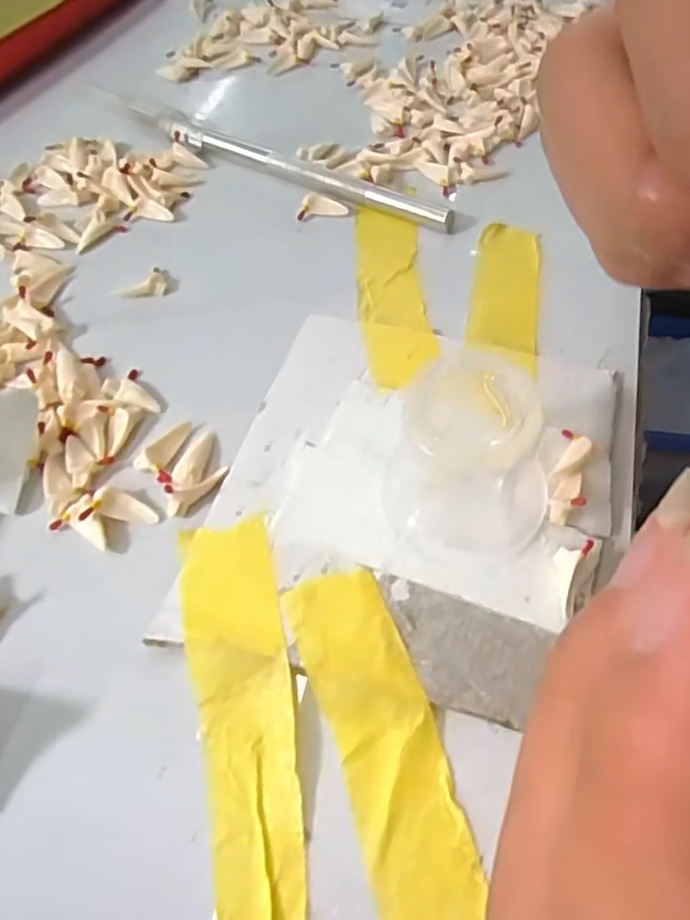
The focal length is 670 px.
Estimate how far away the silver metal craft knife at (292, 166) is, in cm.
23.3
